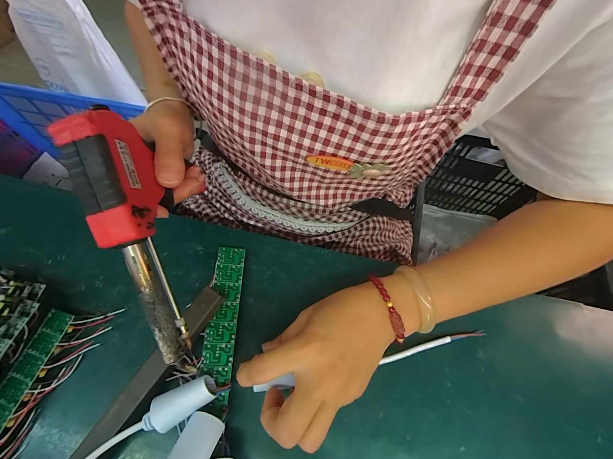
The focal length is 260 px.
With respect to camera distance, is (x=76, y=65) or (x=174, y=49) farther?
(x=76, y=65)

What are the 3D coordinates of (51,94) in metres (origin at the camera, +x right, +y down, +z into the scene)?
(-0.796, -0.421, 0.810)

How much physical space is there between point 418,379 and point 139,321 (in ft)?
0.91

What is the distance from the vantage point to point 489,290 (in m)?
0.23

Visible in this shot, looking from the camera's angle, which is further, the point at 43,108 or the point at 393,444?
the point at 43,108

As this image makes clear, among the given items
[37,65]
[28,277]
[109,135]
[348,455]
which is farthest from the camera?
[37,65]

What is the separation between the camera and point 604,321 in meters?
0.27

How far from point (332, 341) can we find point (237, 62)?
212 millimetres

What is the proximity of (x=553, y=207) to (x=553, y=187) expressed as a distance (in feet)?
0.06

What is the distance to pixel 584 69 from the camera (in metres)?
0.17

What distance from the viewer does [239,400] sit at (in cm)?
23.9

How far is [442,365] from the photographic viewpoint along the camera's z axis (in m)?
0.25

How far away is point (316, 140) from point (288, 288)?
153 millimetres

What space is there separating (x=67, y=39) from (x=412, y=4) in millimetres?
1001

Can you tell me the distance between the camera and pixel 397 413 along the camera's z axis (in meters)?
0.23

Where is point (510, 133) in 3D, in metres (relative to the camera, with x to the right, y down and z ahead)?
(0.186, -0.088, 0.236)

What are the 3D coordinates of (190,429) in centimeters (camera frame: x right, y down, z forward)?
(-8.8, 15.1, 19.5)

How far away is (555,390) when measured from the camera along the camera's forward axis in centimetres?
24.4

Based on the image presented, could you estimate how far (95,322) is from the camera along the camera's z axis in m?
0.25

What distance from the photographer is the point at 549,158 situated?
0.22 metres

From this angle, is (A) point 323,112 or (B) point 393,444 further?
(B) point 393,444

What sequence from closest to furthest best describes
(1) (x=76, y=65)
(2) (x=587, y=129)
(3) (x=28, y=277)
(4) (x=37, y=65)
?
(2) (x=587, y=129), (3) (x=28, y=277), (1) (x=76, y=65), (4) (x=37, y=65)

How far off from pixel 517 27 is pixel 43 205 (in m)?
0.46
